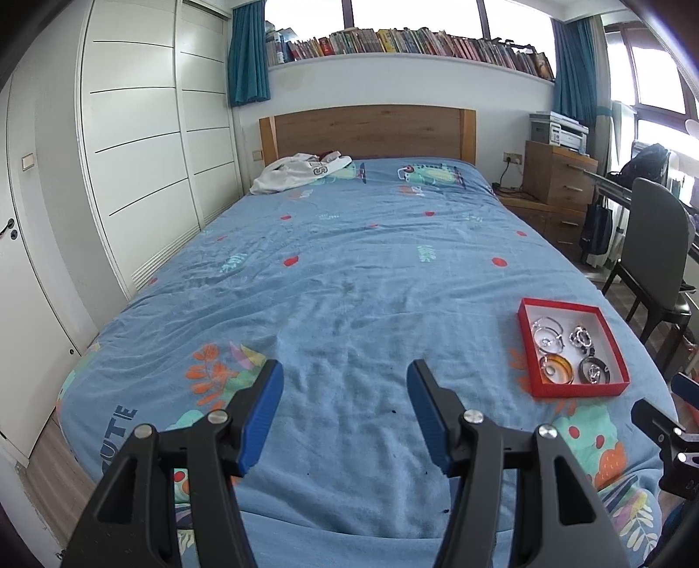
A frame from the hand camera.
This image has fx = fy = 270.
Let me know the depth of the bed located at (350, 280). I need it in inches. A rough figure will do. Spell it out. Twenty-three inches.
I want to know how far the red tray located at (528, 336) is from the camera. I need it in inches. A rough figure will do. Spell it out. Fifteen inches.
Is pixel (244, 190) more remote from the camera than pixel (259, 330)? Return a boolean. True
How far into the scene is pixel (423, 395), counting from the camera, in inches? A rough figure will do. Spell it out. Four inches.
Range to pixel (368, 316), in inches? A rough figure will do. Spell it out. Nineteen inches.
